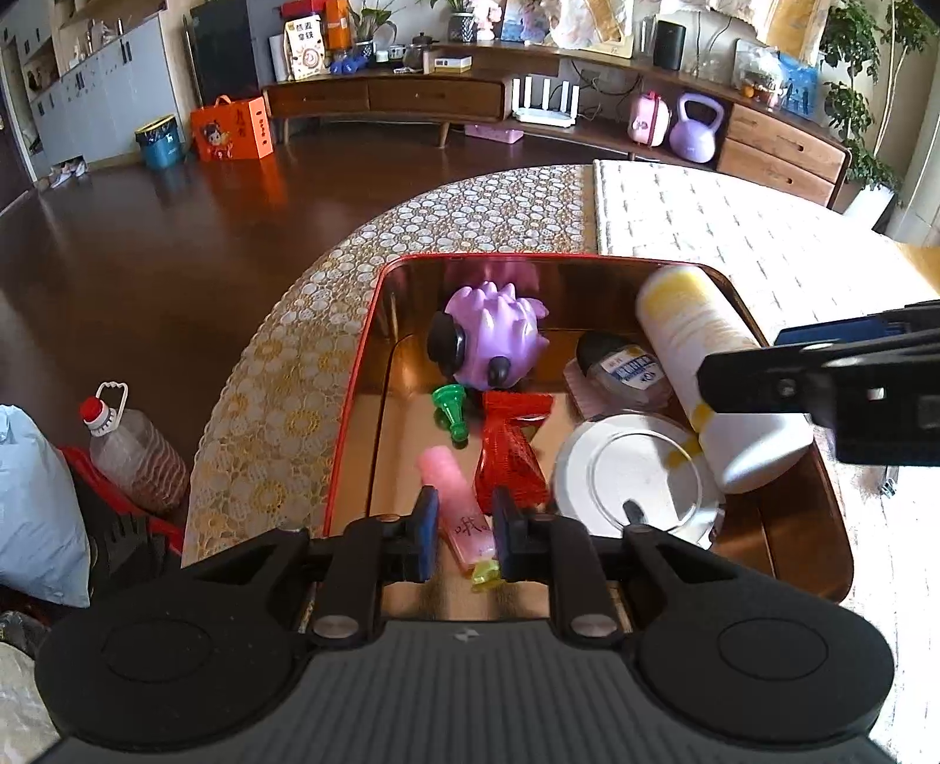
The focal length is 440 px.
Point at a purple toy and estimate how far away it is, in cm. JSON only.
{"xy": [484, 341], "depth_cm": 19.0}
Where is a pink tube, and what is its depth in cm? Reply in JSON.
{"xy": [435, 462], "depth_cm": 18.3}
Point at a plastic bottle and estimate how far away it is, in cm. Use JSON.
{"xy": [135, 457], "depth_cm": 57.6}
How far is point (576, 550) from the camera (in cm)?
8.3
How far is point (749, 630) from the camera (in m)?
0.051
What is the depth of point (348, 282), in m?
0.298
